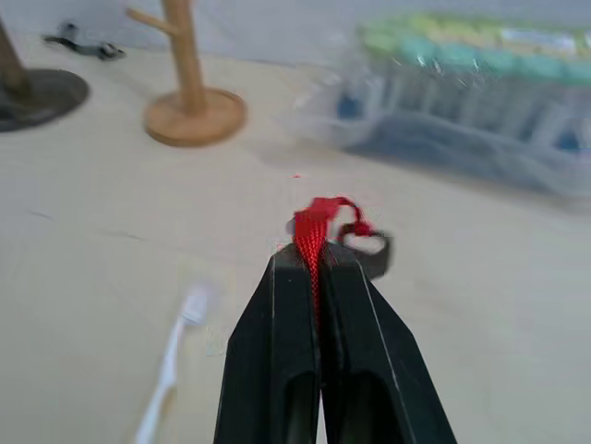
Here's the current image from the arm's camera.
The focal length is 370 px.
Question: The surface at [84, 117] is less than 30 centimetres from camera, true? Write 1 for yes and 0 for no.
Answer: 0

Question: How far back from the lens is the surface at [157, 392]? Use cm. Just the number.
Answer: 20.8

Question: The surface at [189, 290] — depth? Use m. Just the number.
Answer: 0.260

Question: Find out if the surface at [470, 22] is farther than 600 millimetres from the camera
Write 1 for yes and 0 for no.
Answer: 0

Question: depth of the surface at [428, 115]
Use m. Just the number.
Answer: 0.347

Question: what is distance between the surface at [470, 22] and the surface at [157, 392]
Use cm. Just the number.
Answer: 43.7

